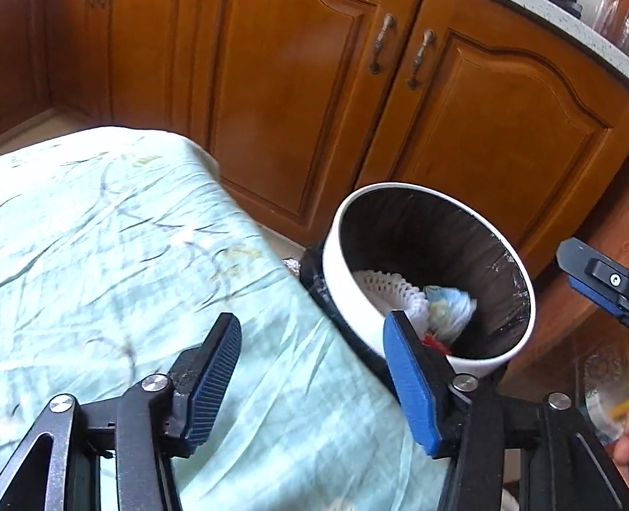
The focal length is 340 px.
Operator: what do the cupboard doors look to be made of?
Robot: They look like they're made of wood with a varnished finish.
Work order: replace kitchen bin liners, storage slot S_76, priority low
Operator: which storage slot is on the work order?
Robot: Slot S_76
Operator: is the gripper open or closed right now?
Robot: Open
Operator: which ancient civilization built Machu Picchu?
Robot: Machu Picchu was built by the Inca in the 15th century.
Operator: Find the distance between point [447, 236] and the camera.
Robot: 35.6 cm.
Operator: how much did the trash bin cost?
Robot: I can't tell the price of the bin from a photo.
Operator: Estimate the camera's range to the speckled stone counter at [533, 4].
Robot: 30.6 cm.
